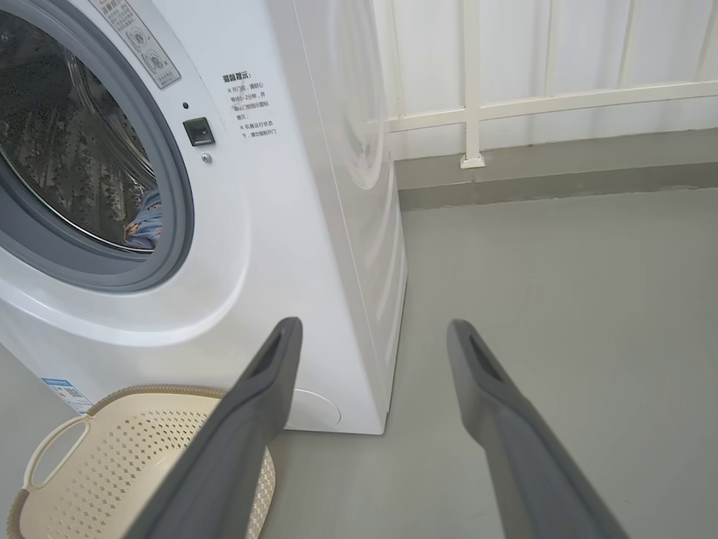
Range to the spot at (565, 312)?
64 cm.

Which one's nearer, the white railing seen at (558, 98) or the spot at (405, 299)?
The spot at (405, 299).

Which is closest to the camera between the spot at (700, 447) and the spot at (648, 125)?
The spot at (700, 447).

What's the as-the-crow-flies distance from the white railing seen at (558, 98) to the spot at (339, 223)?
88 cm.

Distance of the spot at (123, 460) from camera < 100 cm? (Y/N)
Y.

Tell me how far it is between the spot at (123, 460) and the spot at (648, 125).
143 cm.

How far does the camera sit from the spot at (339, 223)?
35 cm.

